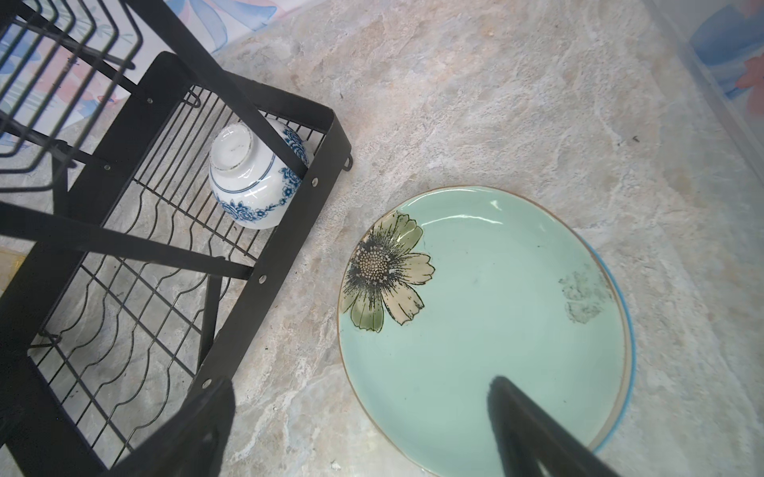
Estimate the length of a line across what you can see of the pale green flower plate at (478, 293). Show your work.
Physical span ≈ 20.3 cm
Opposite edges: (345, 368), (617, 289)
Span in the image = √((617 − 345)² + (368 − 289)²) = 283 px
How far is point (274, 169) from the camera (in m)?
0.248
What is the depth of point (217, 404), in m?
0.083
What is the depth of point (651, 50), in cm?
24.5
